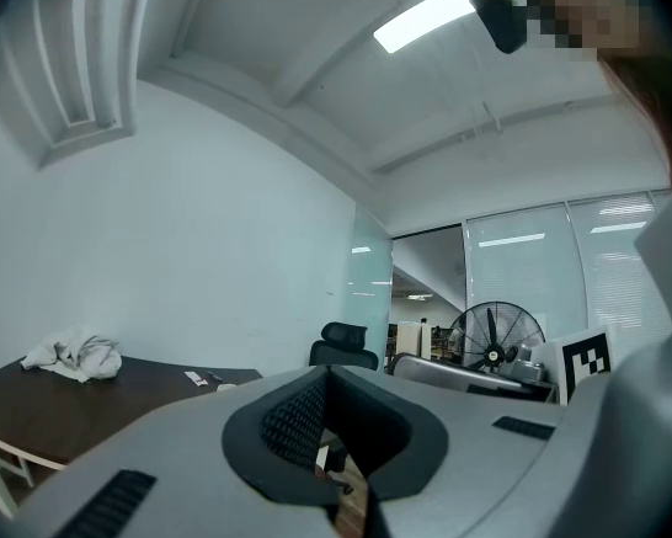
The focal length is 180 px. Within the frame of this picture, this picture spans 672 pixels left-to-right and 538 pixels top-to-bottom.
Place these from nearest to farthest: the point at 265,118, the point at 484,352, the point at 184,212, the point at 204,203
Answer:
the point at 184,212 < the point at 204,203 < the point at 484,352 < the point at 265,118

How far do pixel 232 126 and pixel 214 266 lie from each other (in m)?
1.24

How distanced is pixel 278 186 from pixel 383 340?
2157 mm

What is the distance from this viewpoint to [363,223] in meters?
2.10

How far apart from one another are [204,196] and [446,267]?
5.17 meters

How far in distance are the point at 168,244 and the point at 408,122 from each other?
3191 mm

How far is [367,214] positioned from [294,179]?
0.93 meters

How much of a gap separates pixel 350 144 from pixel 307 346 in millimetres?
2908

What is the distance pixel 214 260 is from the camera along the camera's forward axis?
3.653 feet

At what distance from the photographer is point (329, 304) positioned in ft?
5.87

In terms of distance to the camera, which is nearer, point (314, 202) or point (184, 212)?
point (184, 212)

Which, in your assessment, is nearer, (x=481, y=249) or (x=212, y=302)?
(x=212, y=302)

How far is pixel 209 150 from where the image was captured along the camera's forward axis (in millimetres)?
1130

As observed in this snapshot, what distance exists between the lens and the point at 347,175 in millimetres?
2593

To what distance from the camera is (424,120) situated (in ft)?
7.21

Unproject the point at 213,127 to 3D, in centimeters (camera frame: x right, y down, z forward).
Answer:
(-98.5, -117.6, 114.7)

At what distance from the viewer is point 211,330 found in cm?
103.3

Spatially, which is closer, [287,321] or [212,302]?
[212,302]

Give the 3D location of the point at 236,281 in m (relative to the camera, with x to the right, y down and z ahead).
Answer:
(-0.692, 0.083, 1.205)

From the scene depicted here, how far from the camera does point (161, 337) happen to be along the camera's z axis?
81.3cm

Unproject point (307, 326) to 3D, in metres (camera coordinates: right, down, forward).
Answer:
(-0.251, 0.507, 1.570)

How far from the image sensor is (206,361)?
971 mm

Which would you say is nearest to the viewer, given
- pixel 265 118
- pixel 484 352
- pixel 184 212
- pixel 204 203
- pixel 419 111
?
pixel 184 212
